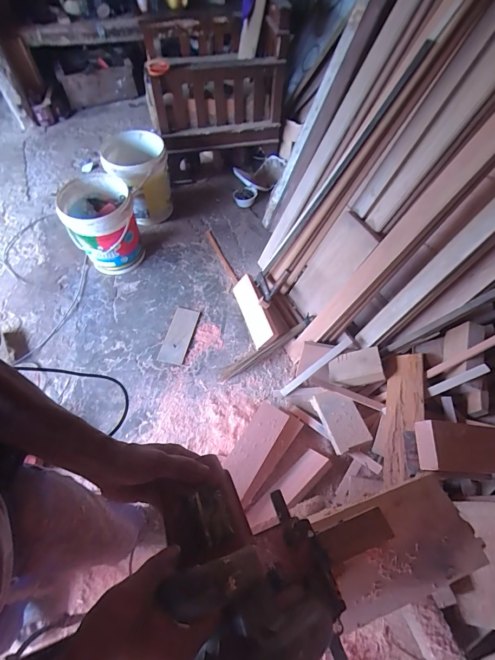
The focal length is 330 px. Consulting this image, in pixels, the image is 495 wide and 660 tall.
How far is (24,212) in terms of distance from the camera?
1.835 m

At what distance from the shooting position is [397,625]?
2.712ft

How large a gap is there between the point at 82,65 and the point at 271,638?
2.841m

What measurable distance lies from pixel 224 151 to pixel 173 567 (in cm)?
202.1

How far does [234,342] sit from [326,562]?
1.103 meters

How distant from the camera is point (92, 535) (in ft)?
1.984

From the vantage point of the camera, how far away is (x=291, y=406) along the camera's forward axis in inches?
52.30

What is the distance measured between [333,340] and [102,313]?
3.420ft

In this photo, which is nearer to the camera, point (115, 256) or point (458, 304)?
point (458, 304)

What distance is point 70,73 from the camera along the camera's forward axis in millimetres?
2135

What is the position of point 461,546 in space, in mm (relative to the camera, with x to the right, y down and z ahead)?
(338, 342, 526)

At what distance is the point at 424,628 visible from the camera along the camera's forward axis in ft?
1.843

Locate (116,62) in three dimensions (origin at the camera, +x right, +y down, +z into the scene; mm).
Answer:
(-860, -1758, 2189)

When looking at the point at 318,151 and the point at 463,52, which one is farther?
the point at 318,151

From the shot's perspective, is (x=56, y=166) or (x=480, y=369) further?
(x=56, y=166)

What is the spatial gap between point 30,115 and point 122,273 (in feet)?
4.694

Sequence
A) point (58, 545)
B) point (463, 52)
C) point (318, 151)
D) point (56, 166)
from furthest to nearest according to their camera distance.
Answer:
point (56, 166)
point (318, 151)
point (463, 52)
point (58, 545)

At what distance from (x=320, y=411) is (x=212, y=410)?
42.1 centimetres

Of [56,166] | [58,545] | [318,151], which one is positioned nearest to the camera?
[58,545]

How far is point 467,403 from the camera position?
109.9cm

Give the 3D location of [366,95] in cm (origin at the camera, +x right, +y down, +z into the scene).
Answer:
(45.2, -88.9, 126.0)

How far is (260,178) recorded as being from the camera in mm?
2085

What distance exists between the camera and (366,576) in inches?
19.74
